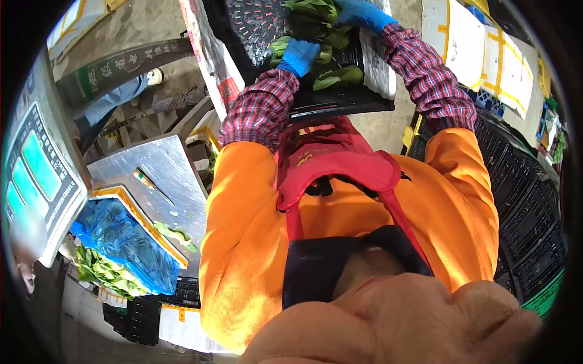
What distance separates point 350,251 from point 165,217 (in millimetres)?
706

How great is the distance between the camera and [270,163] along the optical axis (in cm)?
25.8

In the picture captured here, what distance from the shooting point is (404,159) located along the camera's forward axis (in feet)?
0.852

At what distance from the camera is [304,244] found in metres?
0.172

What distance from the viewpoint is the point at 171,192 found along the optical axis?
51.8 cm

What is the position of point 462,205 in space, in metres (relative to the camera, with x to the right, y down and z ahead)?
(0.203, 0.019, 0.149)

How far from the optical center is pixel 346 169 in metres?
0.262

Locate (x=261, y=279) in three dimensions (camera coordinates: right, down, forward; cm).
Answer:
(-2.6, 7.8, 14.9)

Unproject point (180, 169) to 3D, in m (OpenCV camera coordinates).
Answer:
(-0.312, -0.059, 0.458)

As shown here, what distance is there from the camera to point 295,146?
1.593 ft

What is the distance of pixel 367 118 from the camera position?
1.228 metres

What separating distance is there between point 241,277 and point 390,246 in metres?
0.145

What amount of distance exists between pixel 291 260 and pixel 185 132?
1.441 ft

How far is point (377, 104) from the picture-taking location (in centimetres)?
36.5

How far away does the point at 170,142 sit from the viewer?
393 millimetres
